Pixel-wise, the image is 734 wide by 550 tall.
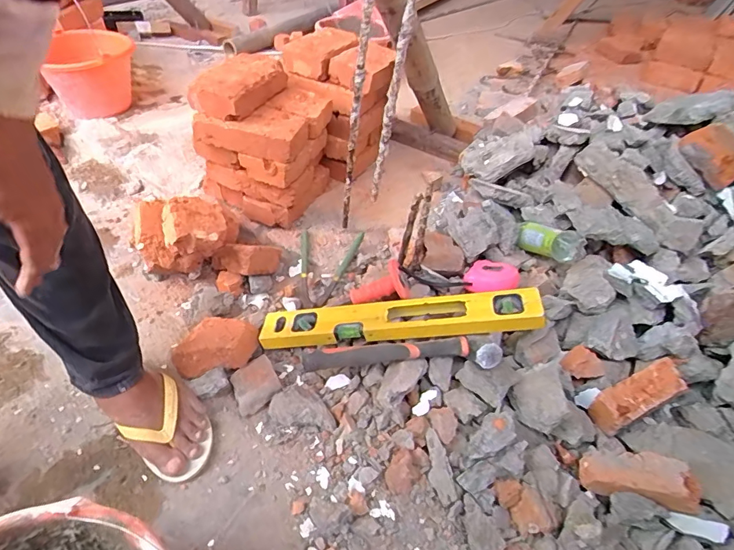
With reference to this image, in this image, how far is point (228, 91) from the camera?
0.811 meters

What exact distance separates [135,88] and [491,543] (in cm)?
162.1

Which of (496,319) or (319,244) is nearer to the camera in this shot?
(496,319)

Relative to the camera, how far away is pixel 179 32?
6.439 ft

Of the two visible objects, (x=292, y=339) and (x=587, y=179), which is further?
(x=587, y=179)

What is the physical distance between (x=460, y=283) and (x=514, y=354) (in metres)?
0.154

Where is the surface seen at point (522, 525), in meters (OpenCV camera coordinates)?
(0.202, 0.327, 0.596)

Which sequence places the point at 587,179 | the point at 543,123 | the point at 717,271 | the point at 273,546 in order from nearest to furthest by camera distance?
the point at 273,546, the point at 717,271, the point at 587,179, the point at 543,123

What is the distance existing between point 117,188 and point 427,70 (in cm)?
83.6

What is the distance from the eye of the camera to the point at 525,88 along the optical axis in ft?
6.023

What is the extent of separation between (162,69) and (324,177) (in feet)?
3.442

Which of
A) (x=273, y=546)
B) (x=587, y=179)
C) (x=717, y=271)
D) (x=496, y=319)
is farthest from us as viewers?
(x=587, y=179)

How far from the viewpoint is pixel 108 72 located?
4.338ft

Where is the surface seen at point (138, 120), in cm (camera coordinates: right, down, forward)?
(-66.3, -44.8, 128.7)

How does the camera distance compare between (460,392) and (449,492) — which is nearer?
(449,492)

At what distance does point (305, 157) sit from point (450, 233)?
336 millimetres

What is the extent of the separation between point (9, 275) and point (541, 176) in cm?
96.6

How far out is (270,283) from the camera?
898 mm

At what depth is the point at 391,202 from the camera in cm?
107.2

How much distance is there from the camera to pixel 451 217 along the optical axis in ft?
3.343

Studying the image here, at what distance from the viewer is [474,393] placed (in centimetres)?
68.2

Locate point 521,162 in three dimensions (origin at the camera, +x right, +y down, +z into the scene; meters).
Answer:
(0.329, -0.242, 0.985)

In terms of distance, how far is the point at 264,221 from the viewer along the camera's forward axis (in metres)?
0.975
